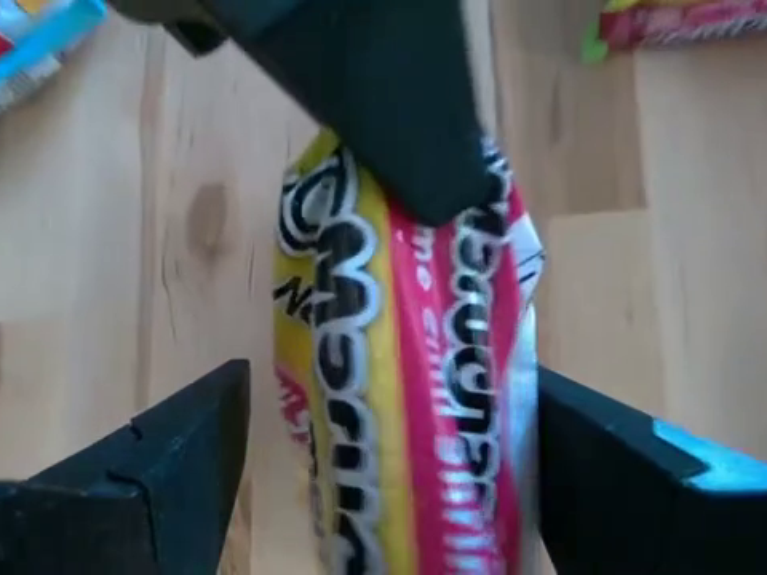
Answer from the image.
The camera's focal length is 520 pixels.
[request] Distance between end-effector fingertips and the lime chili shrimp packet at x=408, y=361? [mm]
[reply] I'd put it at 39 millimetres.
